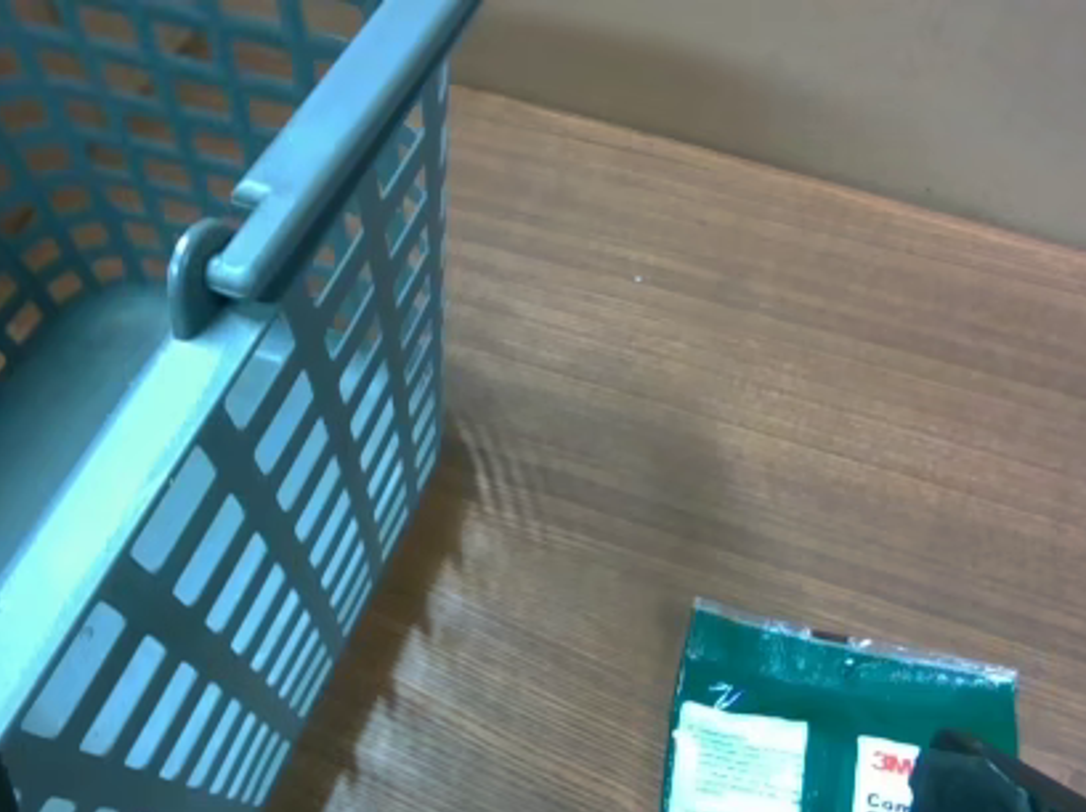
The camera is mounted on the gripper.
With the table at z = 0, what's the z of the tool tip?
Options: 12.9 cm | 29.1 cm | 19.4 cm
29.1 cm
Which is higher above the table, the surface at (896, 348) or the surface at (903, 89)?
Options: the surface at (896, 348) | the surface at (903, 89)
the surface at (903, 89)
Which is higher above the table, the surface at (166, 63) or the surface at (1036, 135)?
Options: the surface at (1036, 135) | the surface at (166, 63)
the surface at (166, 63)
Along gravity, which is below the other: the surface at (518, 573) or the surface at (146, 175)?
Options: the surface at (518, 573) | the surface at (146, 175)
the surface at (518, 573)
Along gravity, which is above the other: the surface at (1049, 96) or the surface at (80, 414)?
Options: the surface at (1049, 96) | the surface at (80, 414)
the surface at (1049, 96)
